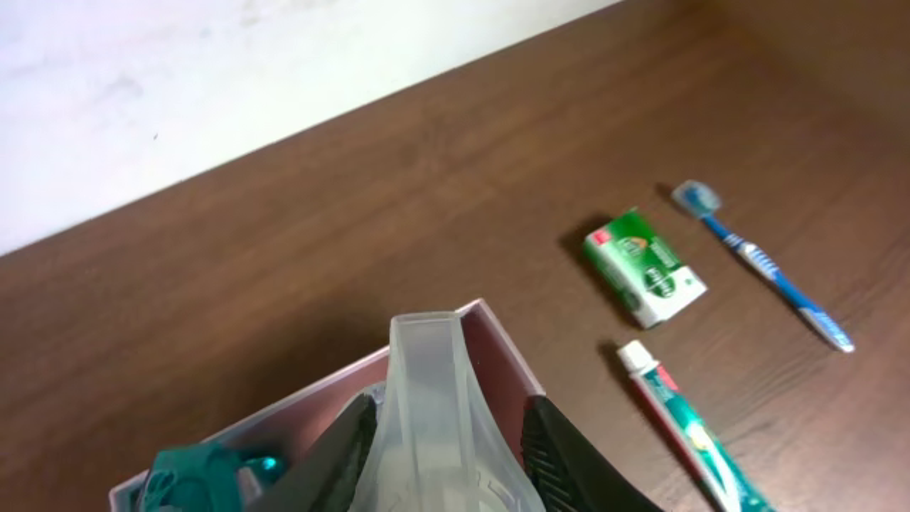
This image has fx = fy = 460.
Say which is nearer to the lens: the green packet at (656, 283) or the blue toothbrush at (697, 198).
the green packet
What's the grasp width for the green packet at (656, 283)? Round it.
0.06 m
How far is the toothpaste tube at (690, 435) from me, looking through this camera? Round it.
0.32 m
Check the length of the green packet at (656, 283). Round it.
0.09 m
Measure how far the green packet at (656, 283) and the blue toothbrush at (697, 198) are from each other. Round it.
0.12 m
